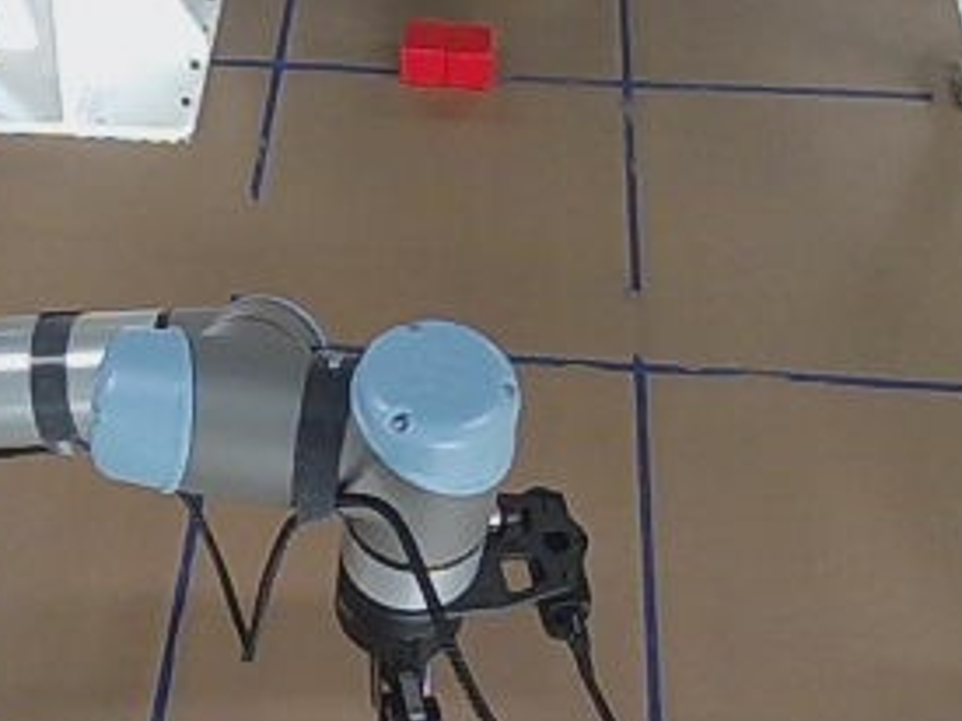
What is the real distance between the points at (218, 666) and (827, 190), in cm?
80.8
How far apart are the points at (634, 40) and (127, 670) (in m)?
0.93
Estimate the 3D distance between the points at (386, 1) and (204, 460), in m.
1.09
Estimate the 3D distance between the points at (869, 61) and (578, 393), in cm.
60.2
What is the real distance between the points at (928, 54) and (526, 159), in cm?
50.4
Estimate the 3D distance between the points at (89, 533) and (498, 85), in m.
0.69
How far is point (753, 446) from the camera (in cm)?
118.8
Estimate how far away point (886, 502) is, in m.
1.15
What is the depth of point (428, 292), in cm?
129.5
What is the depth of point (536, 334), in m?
1.26
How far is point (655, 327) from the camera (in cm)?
126.5
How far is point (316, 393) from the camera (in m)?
0.58
